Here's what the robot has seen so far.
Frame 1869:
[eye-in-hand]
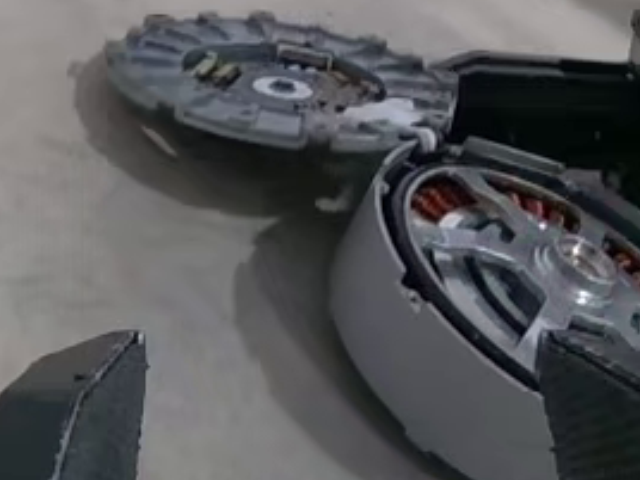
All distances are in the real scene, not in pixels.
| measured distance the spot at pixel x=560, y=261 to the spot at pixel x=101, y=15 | 5 in |
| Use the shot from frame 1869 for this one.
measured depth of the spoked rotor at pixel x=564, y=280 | 7 in |
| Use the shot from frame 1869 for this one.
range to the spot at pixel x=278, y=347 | 6 in |
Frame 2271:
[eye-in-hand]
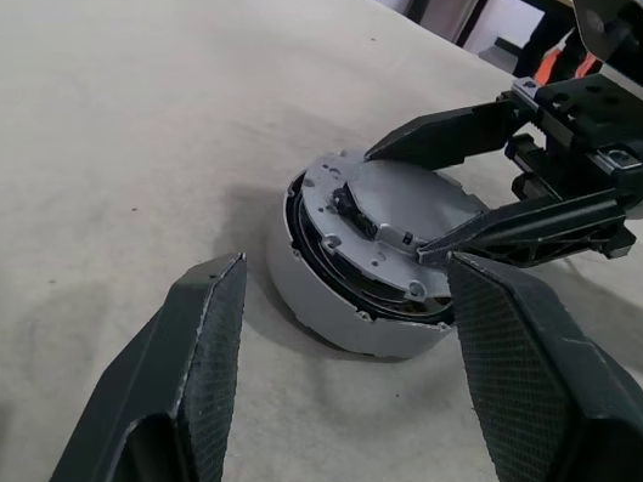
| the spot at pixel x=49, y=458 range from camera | 4 in |
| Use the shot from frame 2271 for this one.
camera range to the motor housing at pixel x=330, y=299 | 6 in |
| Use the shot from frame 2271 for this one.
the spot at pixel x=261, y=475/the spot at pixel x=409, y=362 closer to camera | The spot at pixel x=261, y=475 |
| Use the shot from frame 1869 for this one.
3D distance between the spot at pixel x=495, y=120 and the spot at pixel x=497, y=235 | 2 in |
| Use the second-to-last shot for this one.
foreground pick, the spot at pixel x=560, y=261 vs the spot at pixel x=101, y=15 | The spot at pixel x=560, y=261 |
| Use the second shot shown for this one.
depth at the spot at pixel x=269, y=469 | 5 in |
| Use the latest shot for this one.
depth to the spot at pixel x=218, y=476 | 3 in |
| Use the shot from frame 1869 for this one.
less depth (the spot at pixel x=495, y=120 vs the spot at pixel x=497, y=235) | The spot at pixel x=497, y=235 |
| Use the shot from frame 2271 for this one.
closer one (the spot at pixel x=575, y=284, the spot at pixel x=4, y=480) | The spot at pixel x=4, y=480 |
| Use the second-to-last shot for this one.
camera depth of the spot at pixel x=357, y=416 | 6 in |
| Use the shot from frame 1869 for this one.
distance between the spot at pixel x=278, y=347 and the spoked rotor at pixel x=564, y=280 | 2 in |
